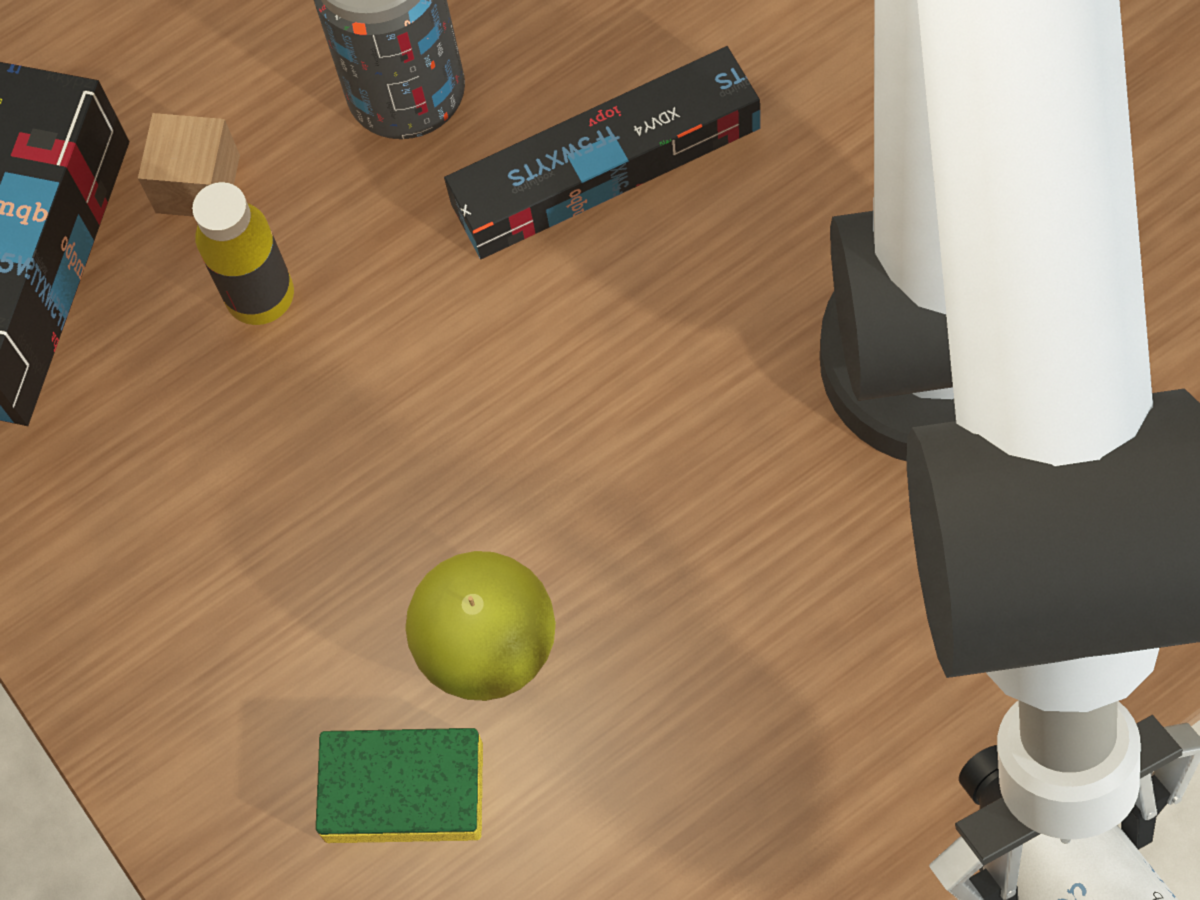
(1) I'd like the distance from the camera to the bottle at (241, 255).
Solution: I'd say 4.5 ft.
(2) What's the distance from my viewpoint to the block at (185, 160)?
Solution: 4.7 ft, roughly.
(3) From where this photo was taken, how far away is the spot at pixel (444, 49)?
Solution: I'd say 4.6 ft.
